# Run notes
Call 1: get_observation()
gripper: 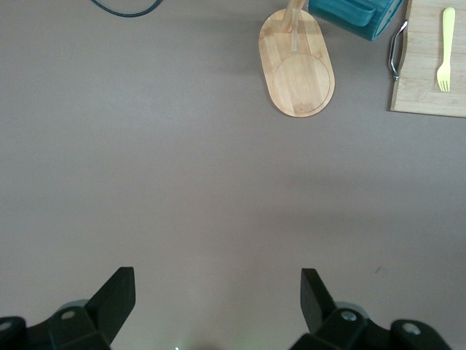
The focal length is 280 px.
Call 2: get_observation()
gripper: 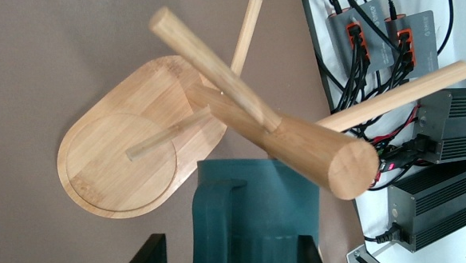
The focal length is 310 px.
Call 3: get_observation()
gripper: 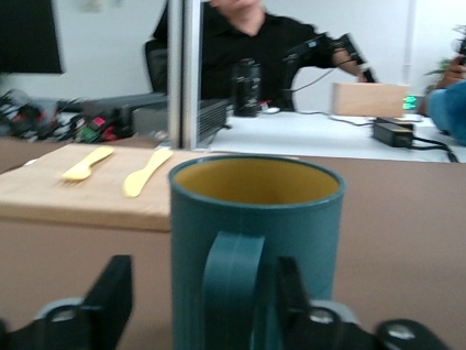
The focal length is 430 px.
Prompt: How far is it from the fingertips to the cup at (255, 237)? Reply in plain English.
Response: The distance separating the cup at (255, 237) from the fingertips is 30 mm.

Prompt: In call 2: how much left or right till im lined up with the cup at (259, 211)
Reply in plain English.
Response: In the left-right direction, the cup at (259, 211) is displaced from the claw by 15 mm to the right.

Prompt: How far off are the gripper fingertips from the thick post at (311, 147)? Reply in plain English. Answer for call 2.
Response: The thick post at (311, 147) is located 77 mm from the end effector's fingertips.

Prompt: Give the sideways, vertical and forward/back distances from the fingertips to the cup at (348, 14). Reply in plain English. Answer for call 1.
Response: Along the gripper's own axes, the cup at (348, 14) is offset from the fingertips by 151 mm to the right, 249 mm up and 207 mm forward.

